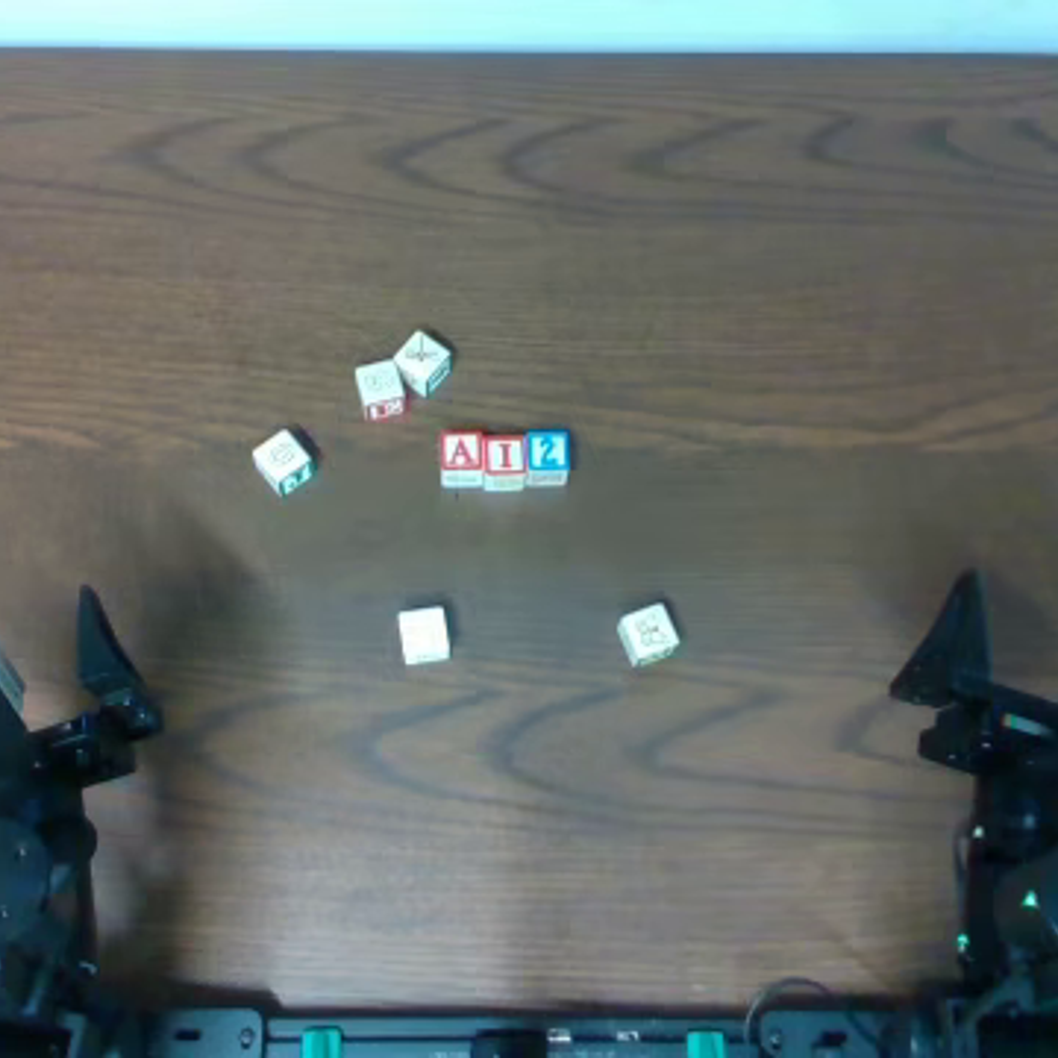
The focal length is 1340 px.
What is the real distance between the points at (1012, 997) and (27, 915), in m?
0.448
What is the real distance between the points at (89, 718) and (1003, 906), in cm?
45.3
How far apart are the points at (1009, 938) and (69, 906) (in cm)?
43.8
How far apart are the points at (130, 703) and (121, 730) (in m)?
0.033
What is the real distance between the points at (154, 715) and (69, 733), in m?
0.059
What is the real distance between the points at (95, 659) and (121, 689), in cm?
2.1
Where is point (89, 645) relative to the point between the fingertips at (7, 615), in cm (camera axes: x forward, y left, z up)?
-4.4, -5.9, -1.3
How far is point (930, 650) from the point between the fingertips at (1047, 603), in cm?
7.5
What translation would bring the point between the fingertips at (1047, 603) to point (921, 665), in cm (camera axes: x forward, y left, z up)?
-1.2, 7.5, -3.3
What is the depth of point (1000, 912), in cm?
63.3
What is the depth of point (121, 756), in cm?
70.8
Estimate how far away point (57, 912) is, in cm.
59.8
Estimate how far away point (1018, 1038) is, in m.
0.634
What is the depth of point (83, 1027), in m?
0.625
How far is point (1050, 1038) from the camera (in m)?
0.634
